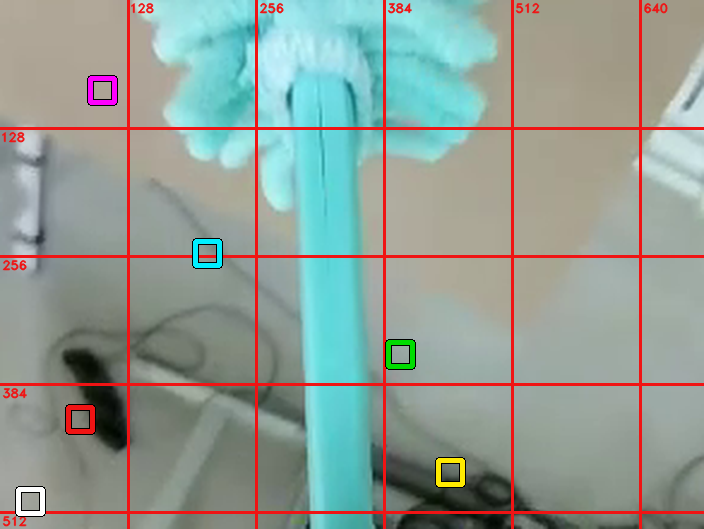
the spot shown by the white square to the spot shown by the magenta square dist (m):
2.58
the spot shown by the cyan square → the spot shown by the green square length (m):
0.46
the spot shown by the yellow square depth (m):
2.02
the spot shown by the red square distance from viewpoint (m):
2.37
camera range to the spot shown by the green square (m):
1.84
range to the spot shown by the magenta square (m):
0.56
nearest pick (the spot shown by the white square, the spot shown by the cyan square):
spot shown by the cyan square
